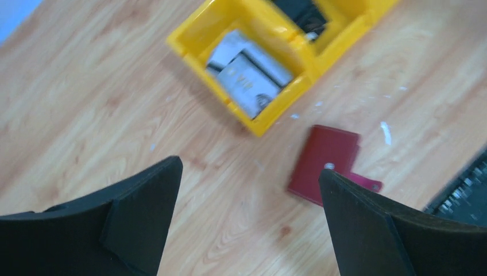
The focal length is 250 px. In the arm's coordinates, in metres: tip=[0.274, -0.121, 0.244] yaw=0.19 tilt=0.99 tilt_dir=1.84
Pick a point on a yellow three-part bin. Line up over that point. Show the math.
Yellow three-part bin: pixel (254, 16)
Where the gripper would land: (267, 170)
Error right in the image ≈ -0.014 m
Error up in the image ≈ 0.200 m
Image right, in the arm's axes = (cos(yaw), sin(yaw)) = (cos(0.19), sin(0.19)) = (0.982, 0.189)
Image up, in the arm's axes = (-sin(yaw), cos(yaw)) = (-0.189, 0.982)
Move = error right * image right + error up * image up = -0.014 * (0.982, 0.189) + 0.200 * (-0.189, 0.982) = (-0.052, 0.194) m
Goal = tip + move = (0.274, -0.121) + (-0.052, 0.194) = (0.222, 0.073) m
Length of the move = sqrt((-0.052)^2 + 0.194^2) = 0.201 m
Lined up before moving (within 0.02 m)? 0.201 >= 0.02, so no
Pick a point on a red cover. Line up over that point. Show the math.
Red cover: pixel (330, 149)
Where the gripper would land: (267, 170)
Error right in the image ≈ 0.086 m
Error up in the image ≈ 0.029 m
Image right, in the arm's axes = (cos(yaw), sin(yaw)) = (cos(0.19), sin(0.19)) = (0.982, 0.189)
Image up, in the arm's axes = (-sin(yaw), cos(yaw)) = (-0.189, 0.982)
Move = error right * image right + error up * image up = 0.086 * (0.982, 0.189) + 0.029 * (-0.189, 0.982) = (0.079, 0.045) m
Goal = tip + move = (0.274, -0.121) + (0.079, 0.045) = (0.353, -0.076) m
Length of the move = sqrt(0.079^2 + 0.045^2) = 0.091 m
Lined up before moving (within 0.02 m)? 0.091 >= 0.02, so no
